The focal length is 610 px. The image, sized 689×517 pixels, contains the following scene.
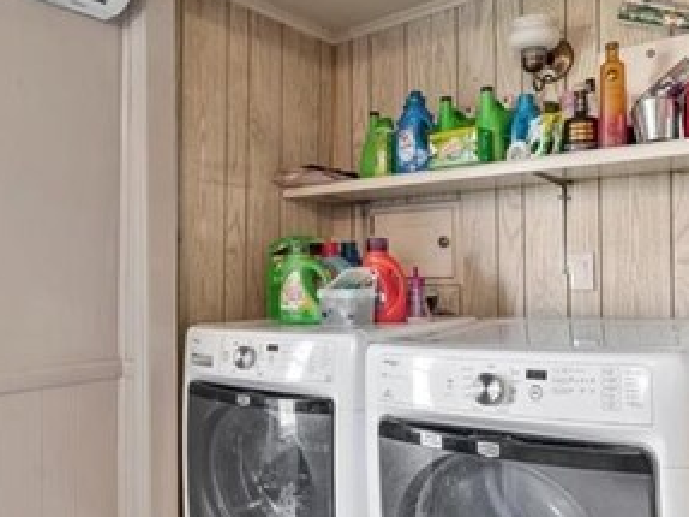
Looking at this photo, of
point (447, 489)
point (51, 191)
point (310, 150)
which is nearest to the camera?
point (447, 489)

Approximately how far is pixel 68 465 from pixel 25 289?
0.54 metres

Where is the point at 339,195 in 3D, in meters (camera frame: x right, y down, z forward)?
(-0.02, -0.24, 2.42)

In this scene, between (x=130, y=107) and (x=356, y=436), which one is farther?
(x=130, y=107)

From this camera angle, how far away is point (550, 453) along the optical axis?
1.10 metres

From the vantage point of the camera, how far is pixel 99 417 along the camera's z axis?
6.14 feet

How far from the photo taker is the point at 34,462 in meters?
1.71

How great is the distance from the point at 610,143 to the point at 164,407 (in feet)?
5.11

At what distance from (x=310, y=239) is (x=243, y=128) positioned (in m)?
0.47

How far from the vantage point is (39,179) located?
1.76 metres

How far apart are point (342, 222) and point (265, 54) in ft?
2.39

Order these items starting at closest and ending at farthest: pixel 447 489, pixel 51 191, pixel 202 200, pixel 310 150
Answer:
1. pixel 447 489
2. pixel 51 191
3. pixel 202 200
4. pixel 310 150

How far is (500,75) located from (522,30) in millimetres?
238

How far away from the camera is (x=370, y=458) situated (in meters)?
1.36

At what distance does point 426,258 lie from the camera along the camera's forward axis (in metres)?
2.35

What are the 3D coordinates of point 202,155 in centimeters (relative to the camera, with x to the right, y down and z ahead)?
(-49, -35, 213)

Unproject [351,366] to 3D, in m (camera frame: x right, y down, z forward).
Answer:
(0.01, 0.26, 1.46)

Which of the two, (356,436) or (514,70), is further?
(514,70)

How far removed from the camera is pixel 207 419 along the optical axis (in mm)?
1737

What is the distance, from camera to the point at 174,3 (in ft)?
6.58

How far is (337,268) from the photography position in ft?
6.76

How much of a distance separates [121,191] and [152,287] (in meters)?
0.33

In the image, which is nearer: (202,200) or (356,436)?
(356,436)
